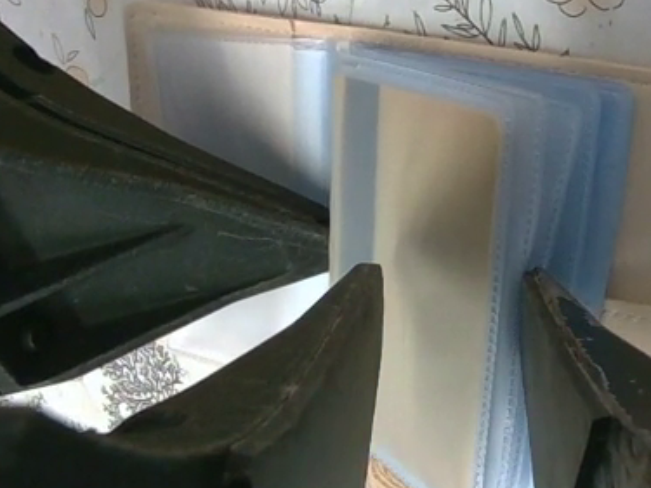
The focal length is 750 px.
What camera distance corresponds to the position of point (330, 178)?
0.188 m

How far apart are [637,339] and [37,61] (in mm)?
143

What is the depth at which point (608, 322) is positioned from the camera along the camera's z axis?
0.143 metres

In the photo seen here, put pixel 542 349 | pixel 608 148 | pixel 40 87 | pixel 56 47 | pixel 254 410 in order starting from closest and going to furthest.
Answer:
pixel 254 410, pixel 542 349, pixel 608 148, pixel 40 87, pixel 56 47

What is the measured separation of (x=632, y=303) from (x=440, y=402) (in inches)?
1.81

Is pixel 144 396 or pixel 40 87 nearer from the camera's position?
pixel 40 87

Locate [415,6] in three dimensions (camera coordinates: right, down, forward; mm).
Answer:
(20, -53, 163)

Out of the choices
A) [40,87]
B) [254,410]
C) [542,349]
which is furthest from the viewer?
[40,87]

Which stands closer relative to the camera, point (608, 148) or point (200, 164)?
point (608, 148)

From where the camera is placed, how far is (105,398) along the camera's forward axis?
29.4cm

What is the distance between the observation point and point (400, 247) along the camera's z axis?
161mm

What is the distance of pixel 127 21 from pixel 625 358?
0.184 meters

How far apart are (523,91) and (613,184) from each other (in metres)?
0.025

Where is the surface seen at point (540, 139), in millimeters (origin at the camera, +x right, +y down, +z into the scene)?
(39, -19, 131)

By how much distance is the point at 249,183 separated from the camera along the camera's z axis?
7.19 inches

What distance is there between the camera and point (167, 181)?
6.74 inches

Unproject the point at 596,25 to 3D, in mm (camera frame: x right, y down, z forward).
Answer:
(53, -43, 137)

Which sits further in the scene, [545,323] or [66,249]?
[66,249]

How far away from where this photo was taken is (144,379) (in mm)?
274

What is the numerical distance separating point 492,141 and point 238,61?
82mm

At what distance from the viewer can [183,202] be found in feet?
0.569

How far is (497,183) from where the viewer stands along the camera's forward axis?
0.450 feet

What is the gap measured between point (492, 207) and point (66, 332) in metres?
0.109
